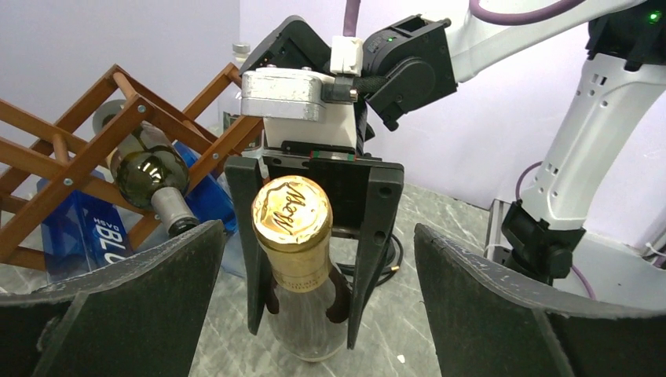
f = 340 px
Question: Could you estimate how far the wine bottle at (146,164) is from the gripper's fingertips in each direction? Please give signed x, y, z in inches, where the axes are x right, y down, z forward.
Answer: [-7.5, -1.8, 8.2]

